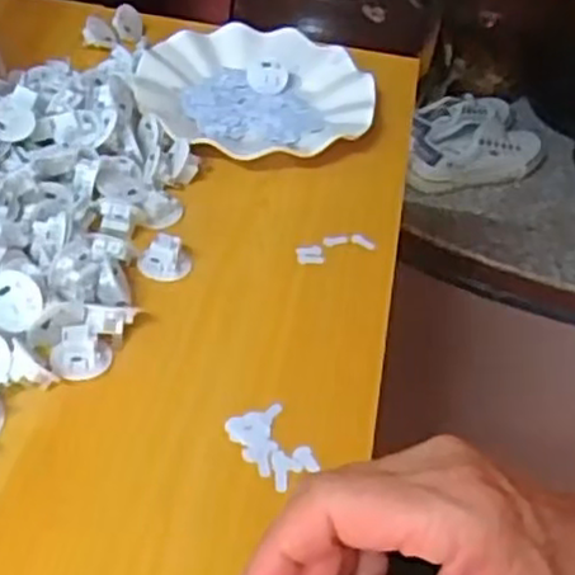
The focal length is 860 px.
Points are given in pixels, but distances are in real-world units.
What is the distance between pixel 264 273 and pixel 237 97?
0.598 ft

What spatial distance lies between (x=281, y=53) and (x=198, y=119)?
0.387 ft

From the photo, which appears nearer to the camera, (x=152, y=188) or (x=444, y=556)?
(x=444, y=556)

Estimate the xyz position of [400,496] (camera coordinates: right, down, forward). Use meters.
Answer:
(0.034, 0.063, 0.276)

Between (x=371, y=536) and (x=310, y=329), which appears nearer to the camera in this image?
(x=371, y=536)

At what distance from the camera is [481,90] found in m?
1.503

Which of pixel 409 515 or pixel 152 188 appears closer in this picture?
pixel 409 515

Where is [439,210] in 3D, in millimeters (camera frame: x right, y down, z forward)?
(229, -120, 1309)

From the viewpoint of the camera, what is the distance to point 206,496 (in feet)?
1.377

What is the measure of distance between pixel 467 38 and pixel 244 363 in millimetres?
1105

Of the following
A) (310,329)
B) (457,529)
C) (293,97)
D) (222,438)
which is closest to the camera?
(457,529)

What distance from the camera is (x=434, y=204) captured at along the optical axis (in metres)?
1.322

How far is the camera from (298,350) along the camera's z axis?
20.50 inches

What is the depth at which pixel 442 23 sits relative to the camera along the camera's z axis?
4.810 feet

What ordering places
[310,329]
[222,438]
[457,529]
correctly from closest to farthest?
[457,529]
[222,438]
[310,329]

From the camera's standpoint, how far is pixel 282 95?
26.50 inches

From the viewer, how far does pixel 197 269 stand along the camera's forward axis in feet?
1.768

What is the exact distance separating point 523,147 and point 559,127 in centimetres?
13.0

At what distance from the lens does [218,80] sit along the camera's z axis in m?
0.680

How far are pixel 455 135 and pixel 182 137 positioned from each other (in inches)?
31.97

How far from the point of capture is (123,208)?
0.533m

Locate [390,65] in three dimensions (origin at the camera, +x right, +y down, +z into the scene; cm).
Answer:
(9.0, -19.5, 74.1)

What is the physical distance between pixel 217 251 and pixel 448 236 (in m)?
0.767
